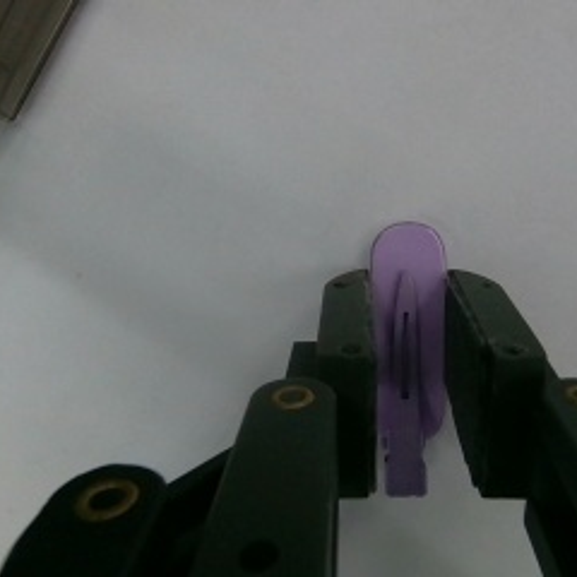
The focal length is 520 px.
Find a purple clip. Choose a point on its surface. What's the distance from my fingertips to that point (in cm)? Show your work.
Where the fingertips would meet: pixel (408, 318), depth ≈ 11.2 cm
Purple clip: pixel (407, 253), depth ≈ 9.4 cm
Ahead = object depth - fingertip depth = 9.4 - 11.2 = -1.8 cm
Right of the fingertips ≈ -0.2 cm
Down from the fingertips ≈ -1.3 cm
Straight-line distance = sqrt(ahead^2 + right^2 + down^2) = sqrt((-1.8)^2 + (-0.2)^2 + (-1.3)^2) = 2.2 cm
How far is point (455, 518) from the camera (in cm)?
11.4
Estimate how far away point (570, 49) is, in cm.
10.6
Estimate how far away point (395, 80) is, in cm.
10.7
